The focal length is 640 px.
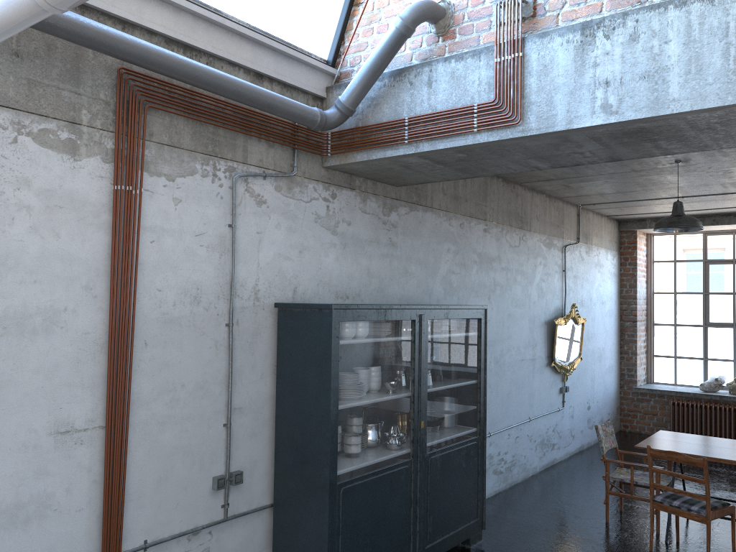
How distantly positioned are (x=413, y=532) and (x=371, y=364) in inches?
60.5

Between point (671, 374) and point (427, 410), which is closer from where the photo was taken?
point (427, 410)

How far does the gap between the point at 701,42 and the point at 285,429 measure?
12.0 ft

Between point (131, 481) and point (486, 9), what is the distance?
155 inches

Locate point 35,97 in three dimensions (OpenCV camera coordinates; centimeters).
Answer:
(-180, -97, 345)

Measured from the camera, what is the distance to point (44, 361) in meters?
3.48

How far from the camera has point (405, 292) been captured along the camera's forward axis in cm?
625

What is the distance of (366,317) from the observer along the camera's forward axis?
15.7 ft

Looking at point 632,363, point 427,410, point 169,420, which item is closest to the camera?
point 169,420

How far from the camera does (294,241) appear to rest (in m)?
5.02

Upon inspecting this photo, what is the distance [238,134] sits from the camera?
15.0 feet

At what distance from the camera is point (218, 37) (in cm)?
440

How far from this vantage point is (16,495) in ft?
11.0

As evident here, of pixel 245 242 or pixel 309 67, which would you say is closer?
pixel 245 242

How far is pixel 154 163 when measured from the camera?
4031mm

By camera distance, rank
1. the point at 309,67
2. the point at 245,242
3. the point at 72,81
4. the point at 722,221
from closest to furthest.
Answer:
the point at 72,81, the point at 245,242, the point at 309,67, the point at 722,221

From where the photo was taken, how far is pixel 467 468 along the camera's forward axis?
600cm

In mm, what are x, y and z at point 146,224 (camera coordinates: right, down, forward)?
(-1381, -321, 3982)

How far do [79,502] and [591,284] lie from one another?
29.2ft

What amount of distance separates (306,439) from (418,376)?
3.99 ft

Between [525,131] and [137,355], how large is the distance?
286 cm

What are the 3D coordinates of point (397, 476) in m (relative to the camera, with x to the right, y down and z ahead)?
(0.23, 1.60, 5.09)

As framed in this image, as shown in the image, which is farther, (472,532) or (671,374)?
(671,374)
